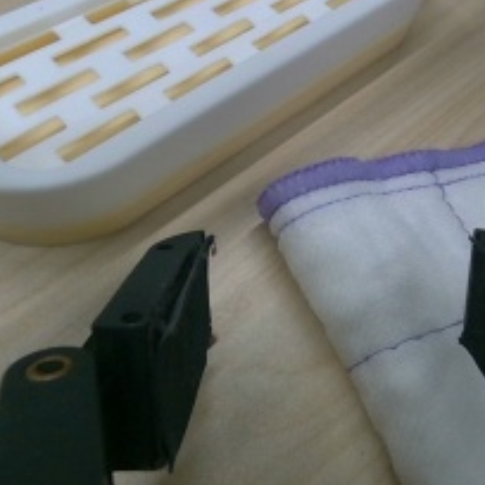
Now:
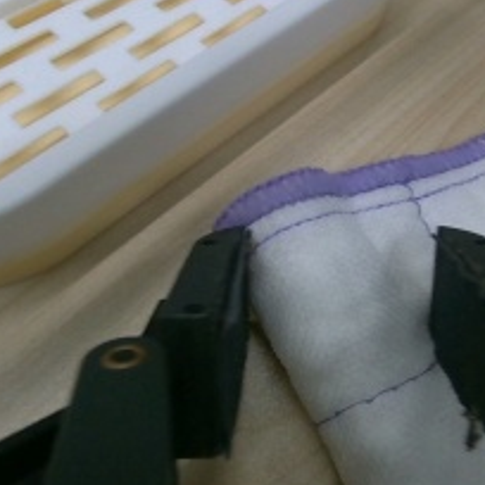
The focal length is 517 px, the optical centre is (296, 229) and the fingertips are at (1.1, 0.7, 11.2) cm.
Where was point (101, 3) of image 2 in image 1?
[165, 6]
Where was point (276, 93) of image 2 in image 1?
[315, 93]
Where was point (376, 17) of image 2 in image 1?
[403, 32]
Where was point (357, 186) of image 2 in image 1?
[390, 171]
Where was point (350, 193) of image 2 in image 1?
[383, 177]
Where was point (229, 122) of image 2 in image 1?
[274, 115]
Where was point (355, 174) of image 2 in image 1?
[388, 161]
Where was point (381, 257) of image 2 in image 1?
[408, 229]
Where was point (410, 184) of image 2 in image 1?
[435, 172]
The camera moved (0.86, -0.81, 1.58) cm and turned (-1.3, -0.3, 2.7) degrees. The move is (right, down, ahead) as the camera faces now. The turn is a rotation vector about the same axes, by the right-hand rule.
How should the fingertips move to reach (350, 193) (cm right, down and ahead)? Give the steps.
Match in image 1: (383, 177)
Lens distortion: small
Without the rotation = (383, 177) rotated by (1.3, 0.3, -2.7) degrees = (383, 161)
Shift in x = 383 - 350 = 33 px
Pixels from centre = 383 - 296 = 87 px
Depth = (focal length · move right - pixels from centre · move ahead) / shift = (517 · 0.86 - 87 · 1.58) / 33 = (444.62 - 137.46) / 33 = 307.16 / 33 = 9.3 cm
Right of the camera = (x - centre x) · depth / focal length = (350 - 296) · 9.3 / 517 = 1.0 cm
Down from the camera = (y - centre y) · depth / focal length = (193 - 229) · 9.3 / 517 = -0.6 cm
Offset = (right, down, depth) - fingertips = (1.0, -0.6, 9.3) - (1.1, 0.7, 11.2) = (-0.1, -1.3, -1.9) cm
Between the fingers? no
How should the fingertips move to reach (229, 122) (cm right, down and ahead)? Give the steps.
Match in image 1: (274, 115)
Lens distortion: small
Without the rotation = (274, 115) rotated by (1.3, 0.3, -2.7) degrees = (271, 104)
Shift in x = 271 - 229 = 42 px
Pixels from centre = 271 - 296 = -25 px
Depth = (focal length · move right - pixels from centre · move ahead) / shift = (517 · 0.86 - (-25) · 1.58) / 42 = (444.62 - (-39.5)) / 42 = 484.12 / 42 = 11.5 cm
Right of the camera = (x - centre x) · depth / focal length = (229 - 296) · 11.5 / 517 = -1.5 cm
Down from the camera = (y - centre y) · depth / focal length = (122 - 229) · 11.5 / 517 = -2.4 cm
Offset = (right, down, depth) - fingertips = (-1.5, -2.4, 11.5) - (1.1, 0.7, 11.2) = (-2.6, -3.1, 0.3) cm
Between the fingers? no
